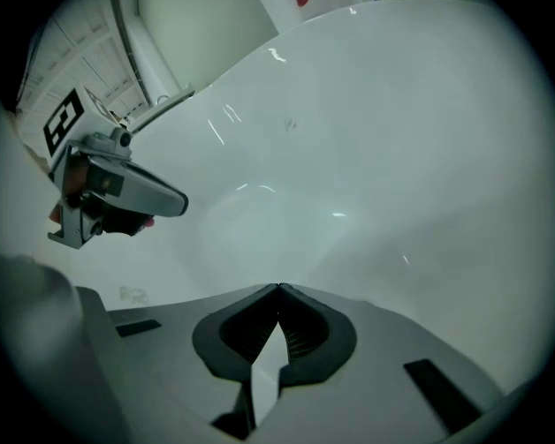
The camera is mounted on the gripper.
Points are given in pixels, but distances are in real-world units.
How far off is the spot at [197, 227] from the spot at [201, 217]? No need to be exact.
2 in
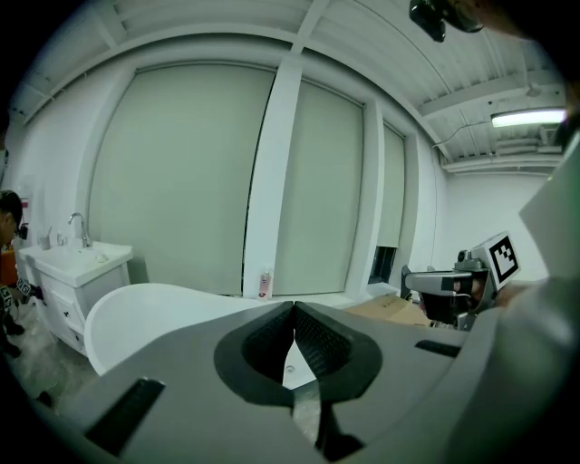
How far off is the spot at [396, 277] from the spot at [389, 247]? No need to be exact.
17 in
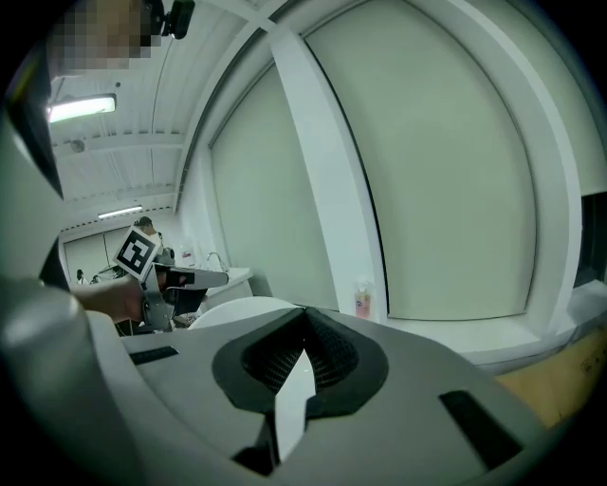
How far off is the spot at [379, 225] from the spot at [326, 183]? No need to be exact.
13 in
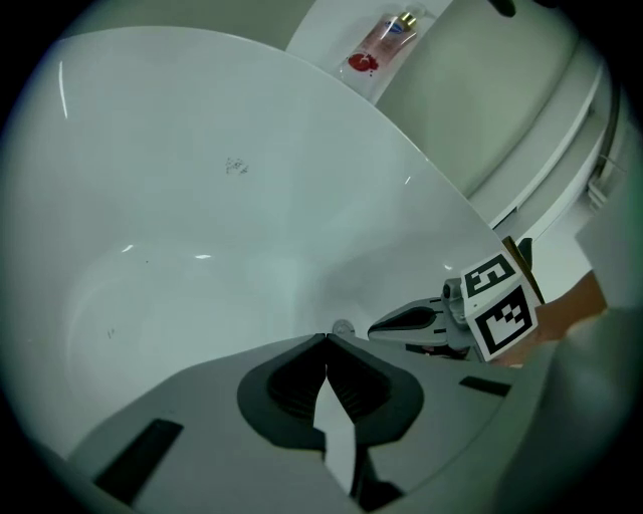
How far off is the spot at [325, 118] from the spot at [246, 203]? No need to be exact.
8 in
